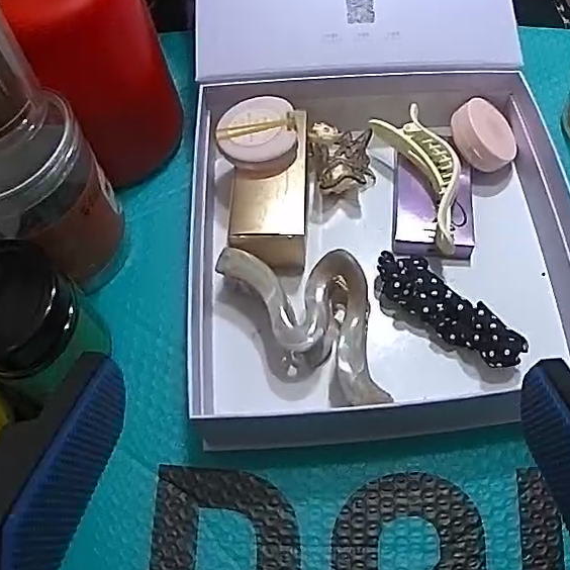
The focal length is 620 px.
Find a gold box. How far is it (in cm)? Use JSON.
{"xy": [266, 207], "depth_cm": 35.9}
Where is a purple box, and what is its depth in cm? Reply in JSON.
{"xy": [411, 198], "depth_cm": 39.0}
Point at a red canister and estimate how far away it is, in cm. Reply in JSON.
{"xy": [80, 20], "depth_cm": 31.5}
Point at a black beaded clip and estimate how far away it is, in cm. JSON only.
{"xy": [411, 289], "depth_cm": 34.8}
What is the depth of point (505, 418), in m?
0.313
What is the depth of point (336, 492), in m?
0.302
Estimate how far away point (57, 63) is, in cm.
32.0
